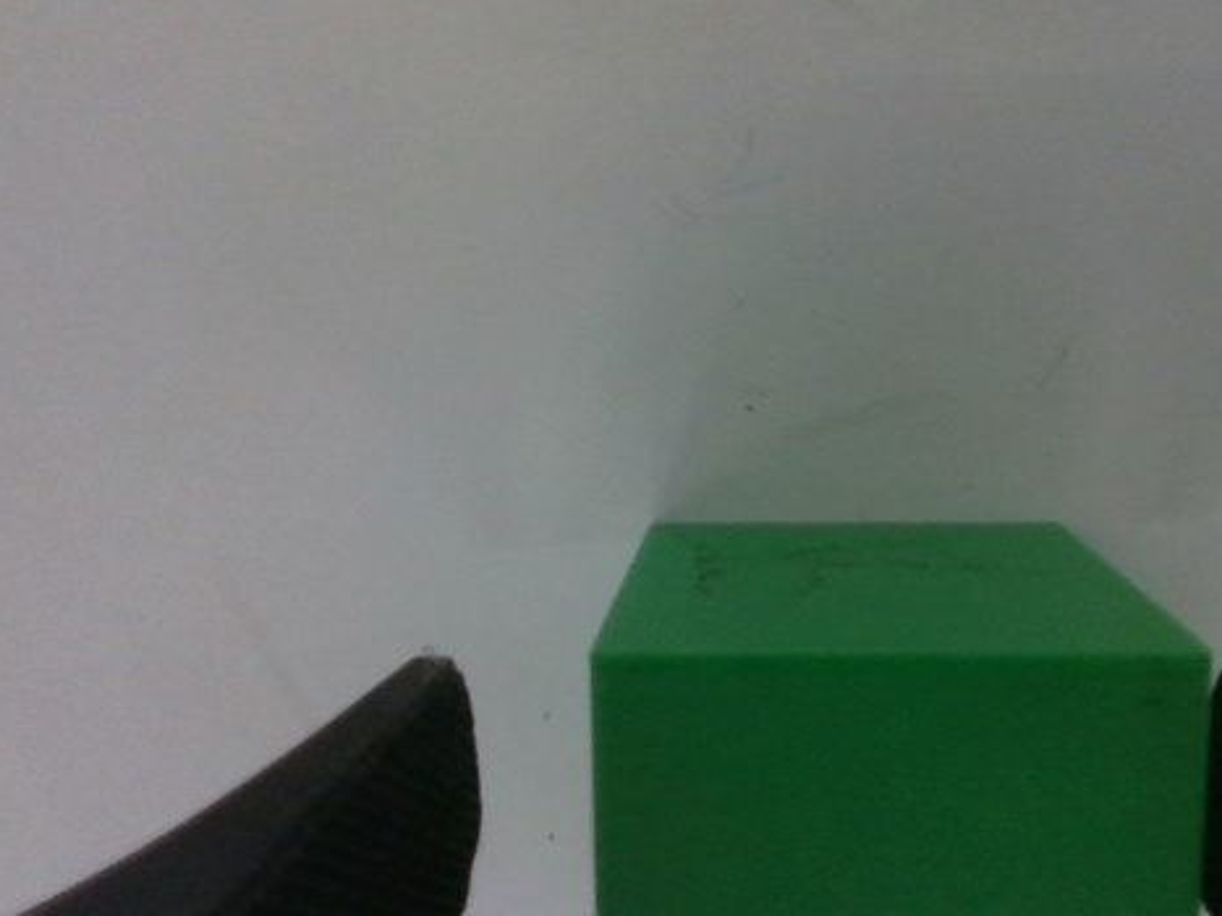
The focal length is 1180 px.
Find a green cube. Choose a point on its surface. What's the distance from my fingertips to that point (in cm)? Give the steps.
Where the fingertips would meet: at (835, 758), depth ≈ 11.9 cm
Green cube: at (901, 694), depth ≈ 10.0 cm
Forward = object depth - fingertip depth = 10.0 - 11.9 = -1.9 cm
Right of the fingertips ≈ 0.5 cm
Down from the fingertips ≈ -1.0 cm
Distance = √(forward² + right² + down²) = √((-1.9)² + 0.5² + (-1.0)²) = 2.2 cm
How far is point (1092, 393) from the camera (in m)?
0.143
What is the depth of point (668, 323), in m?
0.140
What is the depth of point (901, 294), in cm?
14.1
